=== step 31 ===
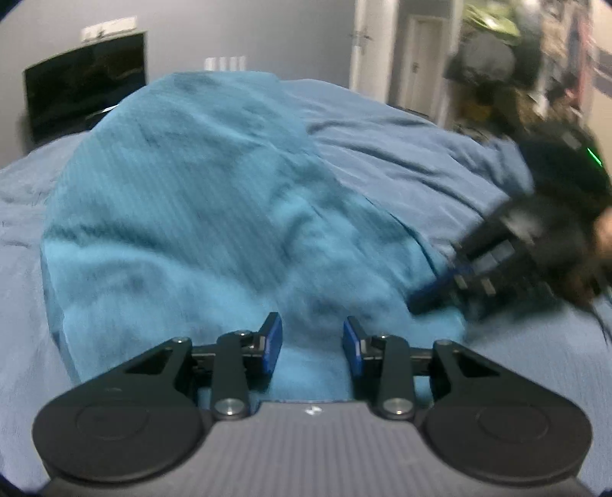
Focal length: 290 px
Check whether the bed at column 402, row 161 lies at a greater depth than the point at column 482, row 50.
No.

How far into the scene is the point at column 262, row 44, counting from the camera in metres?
The z-distance from the camera to the point at column 262, row 44 is 1.90 m.

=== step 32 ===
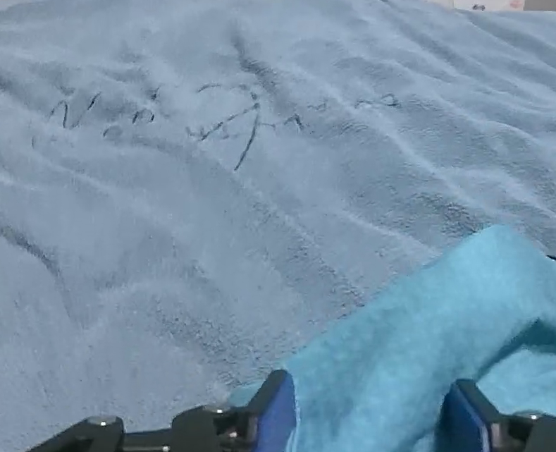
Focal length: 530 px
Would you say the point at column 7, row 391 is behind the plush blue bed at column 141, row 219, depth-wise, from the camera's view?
No.

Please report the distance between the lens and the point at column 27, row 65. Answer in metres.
The scene depth at the point at column 27, row 65 is 0.55 m.

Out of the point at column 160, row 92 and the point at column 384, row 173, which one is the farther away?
For the point at column 160, row 92 versus the point at column 384, row 173, the deeper object is the point at column 160, row 92.

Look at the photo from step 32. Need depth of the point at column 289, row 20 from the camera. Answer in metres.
The distance from the camera to the point at column 289, row 20 is 0.72 m.

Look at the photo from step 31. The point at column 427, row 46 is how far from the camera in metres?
Seen from the camera, the point at column 427, row 46 lies at a depth of 3.67 m.

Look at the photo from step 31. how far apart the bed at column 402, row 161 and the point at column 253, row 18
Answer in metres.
The bed at column 402, row 161 and the point at column 253, row 18 are 2.10 m apart.

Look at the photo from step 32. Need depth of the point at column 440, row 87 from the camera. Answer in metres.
The estimated depth of the point at column 440, row 87 from the camera is 0.58 m.

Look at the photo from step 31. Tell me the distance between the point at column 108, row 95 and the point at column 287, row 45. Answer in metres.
The point at column 108, row 95 and the point at column 287, row 45 are 1.57 m apart.

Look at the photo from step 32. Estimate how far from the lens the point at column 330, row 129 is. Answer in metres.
Seen from the camera, the point at column 330, row 129 lies at a depth of 0.44 m.

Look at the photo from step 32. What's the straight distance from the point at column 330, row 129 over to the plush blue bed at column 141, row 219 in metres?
From the point at column 330, row 129 to the plush blue bed at column 141, row 219 it is 0.19 m.

